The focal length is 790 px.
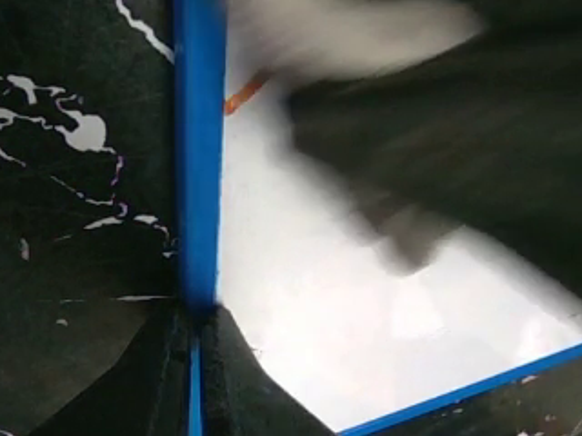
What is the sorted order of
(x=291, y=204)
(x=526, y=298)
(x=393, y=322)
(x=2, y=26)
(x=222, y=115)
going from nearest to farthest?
(x=2, y=26) → (x=222, y=115) → (x=291, y=204) → (x=393, y=322) → (x=526, y=298)

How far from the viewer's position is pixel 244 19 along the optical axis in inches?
4.02

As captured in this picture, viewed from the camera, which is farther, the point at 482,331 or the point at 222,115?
the point at 482,331

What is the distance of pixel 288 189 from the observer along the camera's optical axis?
131 millimetres

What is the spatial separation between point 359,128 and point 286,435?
4.4 centimetres

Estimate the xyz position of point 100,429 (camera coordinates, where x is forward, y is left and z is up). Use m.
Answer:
(0.082, 0.020, -0.023)

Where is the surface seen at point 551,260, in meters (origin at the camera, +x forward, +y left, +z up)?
(0.108, -0.034, -0.006)

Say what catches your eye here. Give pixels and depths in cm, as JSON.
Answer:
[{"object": "short reddish stroke", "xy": [242, 97], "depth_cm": 11.1}]

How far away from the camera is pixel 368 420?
0.23 meters

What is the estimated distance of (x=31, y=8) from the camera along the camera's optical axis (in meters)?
0.09

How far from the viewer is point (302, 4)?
0.300 feet

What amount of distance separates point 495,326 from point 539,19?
0.452 ft

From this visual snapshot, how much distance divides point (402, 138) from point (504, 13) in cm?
2.1

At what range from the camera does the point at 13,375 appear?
0.14 meters

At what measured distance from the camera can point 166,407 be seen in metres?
0.09

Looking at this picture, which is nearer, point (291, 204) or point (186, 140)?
point (186, 140)

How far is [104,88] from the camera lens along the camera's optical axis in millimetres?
102

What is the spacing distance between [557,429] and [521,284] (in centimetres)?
14.7
